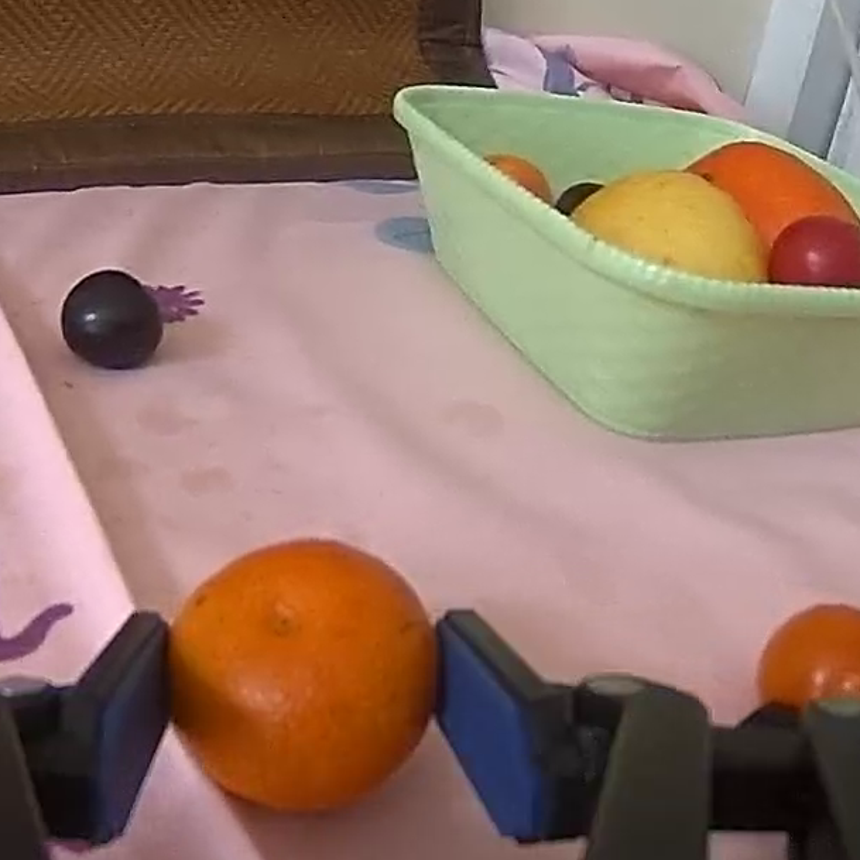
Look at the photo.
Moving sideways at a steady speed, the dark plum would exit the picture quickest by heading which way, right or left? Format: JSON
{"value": "left"}
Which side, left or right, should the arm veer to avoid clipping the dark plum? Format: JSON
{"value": "right"}
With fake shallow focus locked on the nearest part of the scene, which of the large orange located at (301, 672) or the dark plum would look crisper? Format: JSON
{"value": "the large orange"}
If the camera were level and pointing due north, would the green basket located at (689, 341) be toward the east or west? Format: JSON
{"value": "east"}
